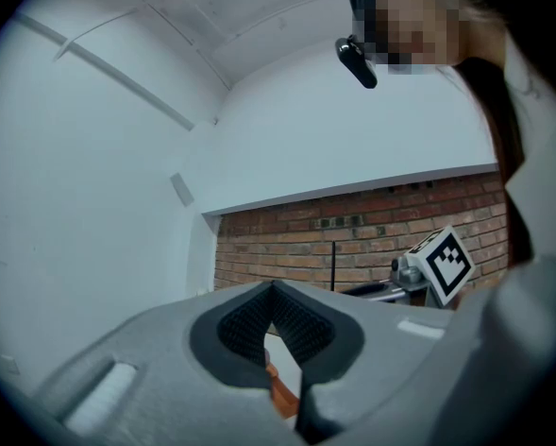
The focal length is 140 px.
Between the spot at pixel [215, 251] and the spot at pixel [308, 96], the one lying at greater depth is the spot at pixel [215, 251].
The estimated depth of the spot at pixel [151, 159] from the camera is 68 cm.
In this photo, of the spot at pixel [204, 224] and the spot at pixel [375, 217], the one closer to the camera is the spot at pixel [375, 217].
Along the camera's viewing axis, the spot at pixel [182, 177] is 78 cm out.
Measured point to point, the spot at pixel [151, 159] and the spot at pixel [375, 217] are 130 cm apart.
